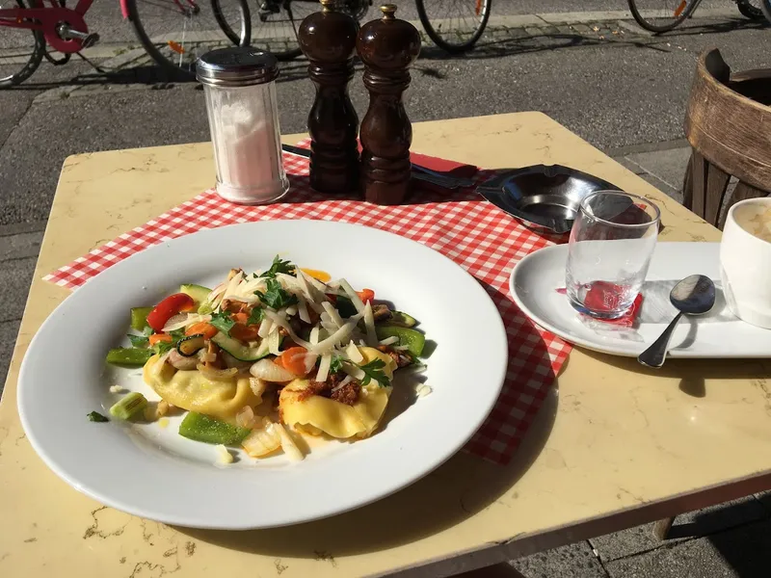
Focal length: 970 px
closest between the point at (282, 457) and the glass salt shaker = point at (282, 457)
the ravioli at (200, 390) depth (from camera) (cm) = 59.9
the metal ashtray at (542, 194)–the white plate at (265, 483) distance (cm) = 37.4
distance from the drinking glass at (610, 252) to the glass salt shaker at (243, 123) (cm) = 31.6
